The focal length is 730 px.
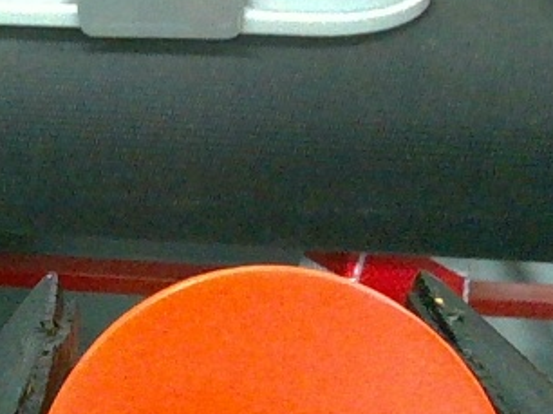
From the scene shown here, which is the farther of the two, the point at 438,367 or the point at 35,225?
the point at 35,225

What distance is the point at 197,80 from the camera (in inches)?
10.90

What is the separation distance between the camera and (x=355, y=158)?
0.28 metres

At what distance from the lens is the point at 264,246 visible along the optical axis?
308 mm

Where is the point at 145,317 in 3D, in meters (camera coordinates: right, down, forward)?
(-0.013, 0.011, 0.074)

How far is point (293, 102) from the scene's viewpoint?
0.907ft

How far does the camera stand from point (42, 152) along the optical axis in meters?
0.27

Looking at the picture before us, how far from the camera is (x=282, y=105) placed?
275 mm

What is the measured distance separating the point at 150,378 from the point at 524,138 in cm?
23.8

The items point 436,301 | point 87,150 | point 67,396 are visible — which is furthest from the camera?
point 87,150

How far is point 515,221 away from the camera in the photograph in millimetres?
297

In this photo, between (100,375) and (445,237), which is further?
(445,237)

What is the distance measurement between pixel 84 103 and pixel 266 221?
0.09 meters

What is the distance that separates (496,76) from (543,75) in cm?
1.8

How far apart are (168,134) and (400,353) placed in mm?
204

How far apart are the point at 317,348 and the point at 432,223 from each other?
230 millimetres

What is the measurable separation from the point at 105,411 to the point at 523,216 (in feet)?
0.82

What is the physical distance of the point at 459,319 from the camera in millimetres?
87

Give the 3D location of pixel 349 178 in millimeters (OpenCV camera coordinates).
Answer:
(26, -12, 281)

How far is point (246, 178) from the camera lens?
277 millimetres

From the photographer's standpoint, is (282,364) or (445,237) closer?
(282,364)

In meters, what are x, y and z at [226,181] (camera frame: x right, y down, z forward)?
(-0.020, -0.010, 0.278)

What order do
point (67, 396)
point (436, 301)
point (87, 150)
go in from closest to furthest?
point (67, 396) → point (436, 301) → point (87, 150)
